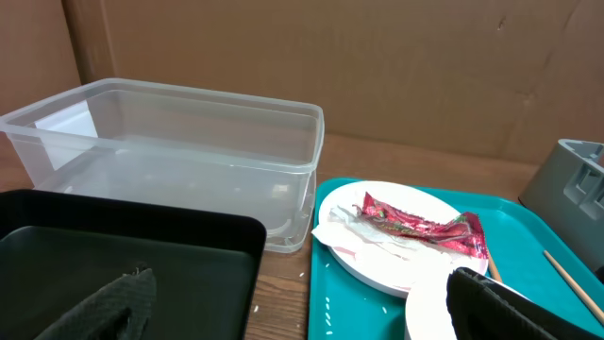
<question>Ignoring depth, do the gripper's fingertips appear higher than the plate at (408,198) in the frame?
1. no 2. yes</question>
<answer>1. no</answer>
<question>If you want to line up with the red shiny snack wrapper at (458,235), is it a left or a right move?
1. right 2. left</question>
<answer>1. right</answer>
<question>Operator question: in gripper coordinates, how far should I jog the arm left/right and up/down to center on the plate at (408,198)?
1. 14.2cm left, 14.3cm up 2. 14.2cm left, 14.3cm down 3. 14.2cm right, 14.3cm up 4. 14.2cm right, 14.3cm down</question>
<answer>4. 14.2cm right, 14.3cm down</answer>
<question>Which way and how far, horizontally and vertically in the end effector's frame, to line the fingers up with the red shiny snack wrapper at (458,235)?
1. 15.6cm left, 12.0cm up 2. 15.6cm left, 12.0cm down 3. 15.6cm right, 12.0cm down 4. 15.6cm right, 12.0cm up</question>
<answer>3. 15.6cm right, 12.0cm down</answer>
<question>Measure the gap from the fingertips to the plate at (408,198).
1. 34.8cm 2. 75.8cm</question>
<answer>1. 34.8cm</answer>
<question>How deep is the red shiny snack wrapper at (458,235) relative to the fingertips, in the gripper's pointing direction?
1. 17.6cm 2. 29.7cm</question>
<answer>1. 17.6cm</answer>
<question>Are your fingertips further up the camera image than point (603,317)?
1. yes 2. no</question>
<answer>1. yes</answer>
